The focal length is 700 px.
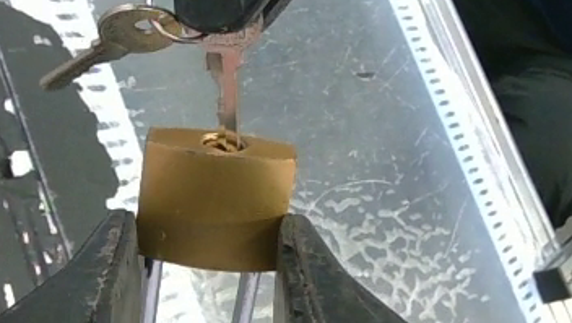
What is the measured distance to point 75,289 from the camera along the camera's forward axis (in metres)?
0.10

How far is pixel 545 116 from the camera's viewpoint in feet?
2.53

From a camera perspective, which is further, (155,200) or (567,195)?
(567,195)

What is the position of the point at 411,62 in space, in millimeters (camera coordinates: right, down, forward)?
(110, -88, 638)

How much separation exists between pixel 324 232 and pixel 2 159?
224 mm

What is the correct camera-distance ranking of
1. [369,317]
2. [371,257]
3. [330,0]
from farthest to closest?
[330,0]
[371,257]
[369,317]

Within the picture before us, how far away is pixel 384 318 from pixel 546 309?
615 mm

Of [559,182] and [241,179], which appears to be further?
[559,182]

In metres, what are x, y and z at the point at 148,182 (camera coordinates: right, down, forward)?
(-0.027, 0.004, 0.137)

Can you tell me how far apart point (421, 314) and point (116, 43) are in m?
0.44

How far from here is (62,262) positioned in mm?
332

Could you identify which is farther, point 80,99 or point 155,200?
point 80,99

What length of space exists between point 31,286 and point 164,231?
20.8 centimetres

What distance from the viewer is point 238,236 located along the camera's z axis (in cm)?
13.9

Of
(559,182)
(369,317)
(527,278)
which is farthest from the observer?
(559,182)

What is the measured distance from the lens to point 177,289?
14.69 inches

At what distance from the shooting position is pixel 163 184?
0.14 metres

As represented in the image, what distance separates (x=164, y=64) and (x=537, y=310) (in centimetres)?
41.2

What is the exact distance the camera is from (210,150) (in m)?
0.13

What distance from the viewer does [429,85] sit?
64.9 cm

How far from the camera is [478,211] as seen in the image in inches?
24.80

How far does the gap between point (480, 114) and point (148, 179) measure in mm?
603

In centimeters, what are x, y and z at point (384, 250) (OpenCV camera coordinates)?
(6.9, 6.4, 51.5)
